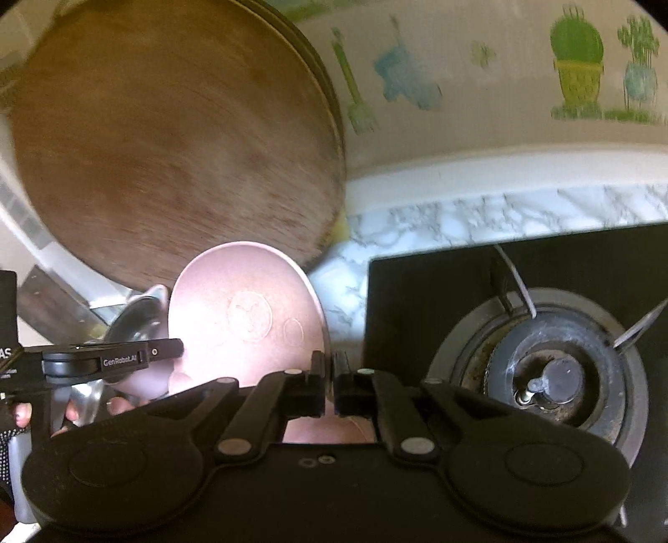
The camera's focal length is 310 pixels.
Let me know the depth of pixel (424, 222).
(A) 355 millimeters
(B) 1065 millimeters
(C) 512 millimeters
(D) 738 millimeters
(A) 355 millimeters
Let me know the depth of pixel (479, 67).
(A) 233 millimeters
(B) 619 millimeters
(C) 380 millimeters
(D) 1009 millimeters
(A) 233 millimeters
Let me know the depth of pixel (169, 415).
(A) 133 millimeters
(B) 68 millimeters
(B) 68 millimeters
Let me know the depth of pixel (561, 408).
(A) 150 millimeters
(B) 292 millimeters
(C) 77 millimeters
(A) 150 millimeters
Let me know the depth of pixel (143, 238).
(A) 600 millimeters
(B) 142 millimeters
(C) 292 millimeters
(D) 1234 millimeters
(C) 292 millimeters
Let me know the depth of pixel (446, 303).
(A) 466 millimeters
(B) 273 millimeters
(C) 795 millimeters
(B) 273 millimeters
